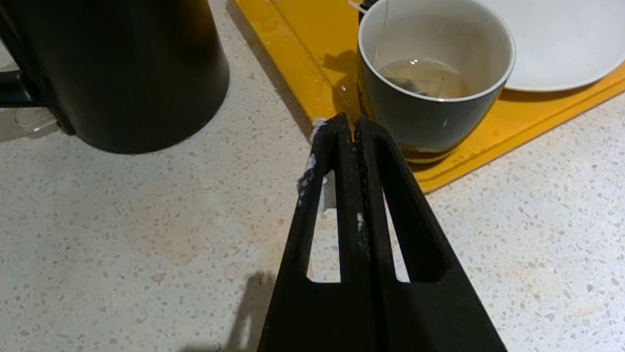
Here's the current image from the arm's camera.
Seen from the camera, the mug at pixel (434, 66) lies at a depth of 342mm.
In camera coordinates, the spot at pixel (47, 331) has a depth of 302mm.
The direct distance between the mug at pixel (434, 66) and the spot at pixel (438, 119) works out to 81mm.
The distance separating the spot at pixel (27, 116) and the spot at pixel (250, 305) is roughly 235mm.
